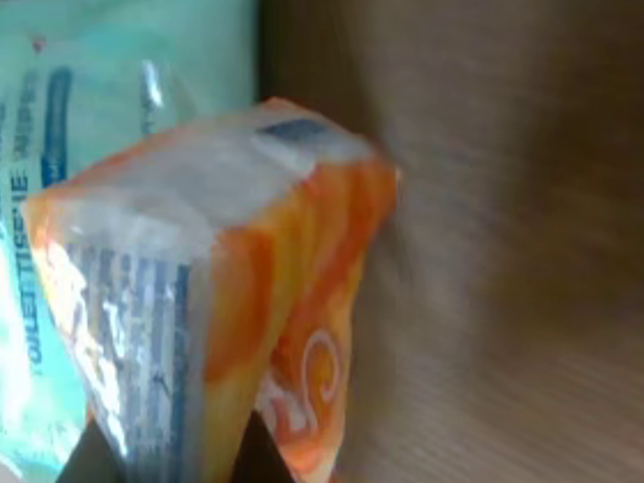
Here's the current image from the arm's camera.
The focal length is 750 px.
Question: Find out if pixel (385, 47) is farther than 6 cm from the camera
Answer: Yes.

Question: How far off is pixel (166, 419) from pixel (247, 348)?
Answer: 1.0 cm.

Question: What is the distance between the camera and pixel (187, 445)?
Answer: 7.1 cm.

Question: Depth estimate for pixel (185, 399), please.
Answer: 6.9 cm.

